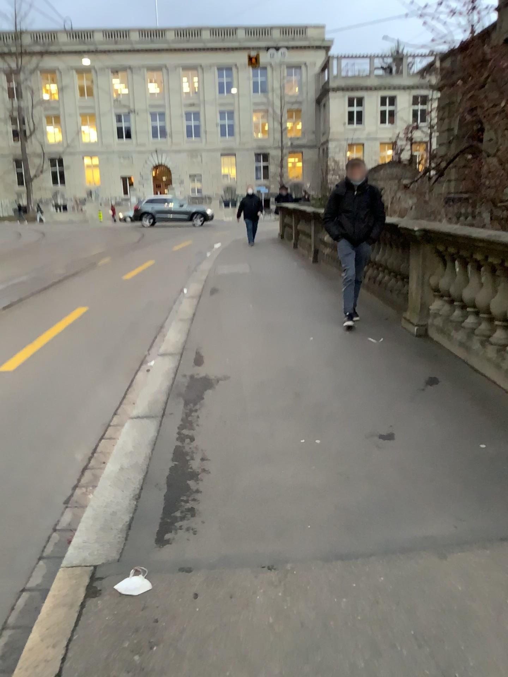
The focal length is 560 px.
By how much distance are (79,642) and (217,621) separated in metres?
0.47

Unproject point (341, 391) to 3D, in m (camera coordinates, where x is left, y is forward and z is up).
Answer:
(-0.64, 4.04, -0.44)

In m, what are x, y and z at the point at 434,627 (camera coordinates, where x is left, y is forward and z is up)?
(-0.62, 1.92, -1.01)

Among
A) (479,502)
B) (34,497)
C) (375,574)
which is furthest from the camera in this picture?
(34,497)

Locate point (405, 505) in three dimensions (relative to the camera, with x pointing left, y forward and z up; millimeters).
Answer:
(-712, 2623, -816)

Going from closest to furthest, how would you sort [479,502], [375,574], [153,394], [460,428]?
[375,574] → [479,502] → [460,428] → [153,394]

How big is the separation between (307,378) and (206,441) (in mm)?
1190

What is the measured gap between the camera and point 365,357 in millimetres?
4684

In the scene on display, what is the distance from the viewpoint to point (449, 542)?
234 centimetres

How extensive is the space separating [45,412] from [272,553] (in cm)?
258

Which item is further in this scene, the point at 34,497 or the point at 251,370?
the point at 251,370

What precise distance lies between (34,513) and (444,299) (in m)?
3.66

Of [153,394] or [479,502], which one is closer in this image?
[479,502]

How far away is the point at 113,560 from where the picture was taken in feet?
7.75

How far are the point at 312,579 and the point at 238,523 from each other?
19.5 inches

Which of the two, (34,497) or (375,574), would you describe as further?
(34,497)

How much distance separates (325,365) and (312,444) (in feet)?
4.42

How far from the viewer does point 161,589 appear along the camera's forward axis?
7.13 feet

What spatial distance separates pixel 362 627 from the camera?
194 centimetres

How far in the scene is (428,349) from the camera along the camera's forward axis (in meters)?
4.85

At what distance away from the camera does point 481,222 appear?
401 cm

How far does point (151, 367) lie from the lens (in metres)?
4.94

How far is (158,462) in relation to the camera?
3193 mm
